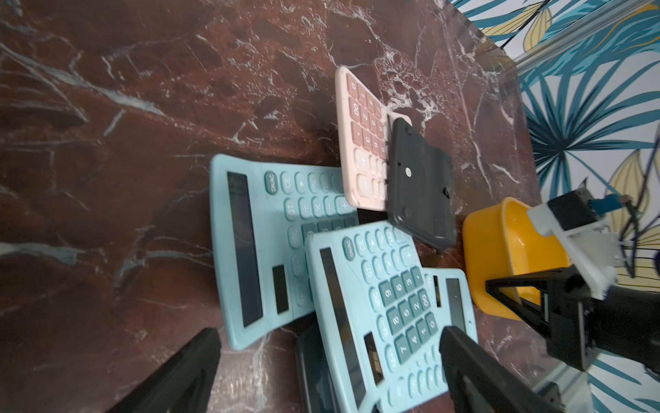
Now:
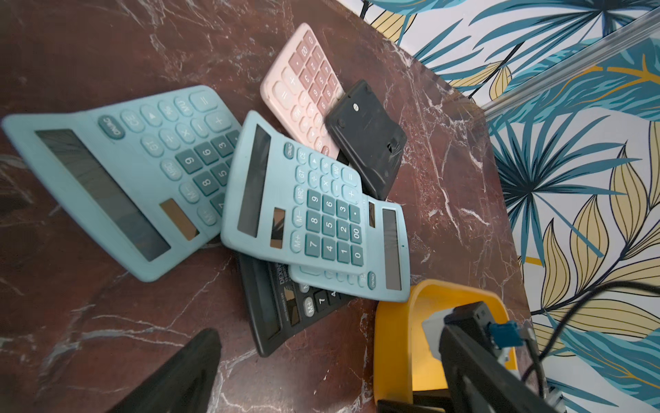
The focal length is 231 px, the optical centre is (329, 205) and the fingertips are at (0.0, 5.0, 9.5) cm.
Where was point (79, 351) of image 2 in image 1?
[146, 268]
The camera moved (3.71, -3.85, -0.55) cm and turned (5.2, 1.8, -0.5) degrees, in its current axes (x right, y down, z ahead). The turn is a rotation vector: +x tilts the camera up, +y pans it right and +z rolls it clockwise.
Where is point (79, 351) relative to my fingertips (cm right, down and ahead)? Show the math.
Match in image 1: (146, 268)
Lens distortion: small, but non-square pixels can throw off triangulation
Depth ≈ 15.4 cm
Right of the camera ≈ -16.7 cm
Down from the camera ≈ 9.1 cm
Offset = (right, down, depth) − fingertips = (-16.7, 9.1, 15.4) − (0.0, 5.0, 9.5) = (-16.7, 4.1, 5.9) cm
Is that point where the fingertips would close? no
